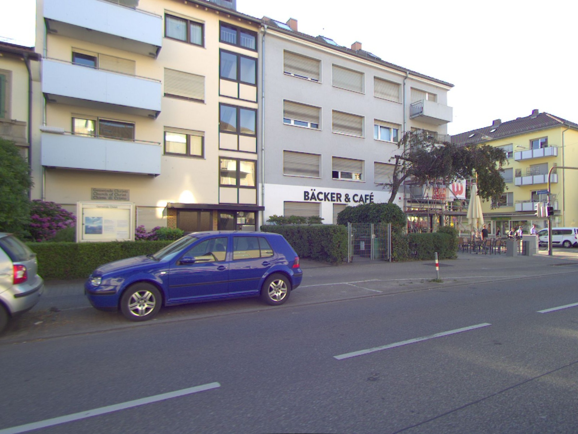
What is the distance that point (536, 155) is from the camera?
3838cm

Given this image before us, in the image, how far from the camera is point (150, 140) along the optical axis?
17156mm

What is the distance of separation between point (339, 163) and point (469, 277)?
1331 cm

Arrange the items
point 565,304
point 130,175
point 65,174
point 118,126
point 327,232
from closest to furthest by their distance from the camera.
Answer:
point 565,304
point 327,232
point 65,174
point 130,175
point 118,126

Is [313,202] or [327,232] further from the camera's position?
[313,202]

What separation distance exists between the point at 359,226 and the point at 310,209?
517cm

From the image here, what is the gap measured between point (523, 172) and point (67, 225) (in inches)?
1728

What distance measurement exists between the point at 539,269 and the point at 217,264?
39.3ft

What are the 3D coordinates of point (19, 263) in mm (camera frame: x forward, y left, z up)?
(5485, 4032, -675)

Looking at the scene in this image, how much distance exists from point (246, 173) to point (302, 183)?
329cm

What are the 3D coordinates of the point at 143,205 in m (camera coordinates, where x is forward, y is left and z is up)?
(17.05, 6.85, 0.53)

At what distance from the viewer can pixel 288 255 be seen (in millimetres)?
7411

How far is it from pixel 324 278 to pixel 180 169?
35.2ft

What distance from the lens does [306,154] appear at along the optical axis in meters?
21.5

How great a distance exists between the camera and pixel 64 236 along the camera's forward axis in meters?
11.2

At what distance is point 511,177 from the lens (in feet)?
129

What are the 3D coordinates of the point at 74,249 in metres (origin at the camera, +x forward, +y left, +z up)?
(9.28, 5.44, -0.80)

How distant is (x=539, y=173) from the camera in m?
37.1

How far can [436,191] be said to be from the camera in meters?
24.9

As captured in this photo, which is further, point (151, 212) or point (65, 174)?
point (151, 212)

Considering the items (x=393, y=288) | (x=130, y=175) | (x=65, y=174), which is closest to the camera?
(x=393, y=288)

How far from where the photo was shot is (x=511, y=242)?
62.6 feet

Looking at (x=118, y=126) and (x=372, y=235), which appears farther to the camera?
(x=118, y=126)
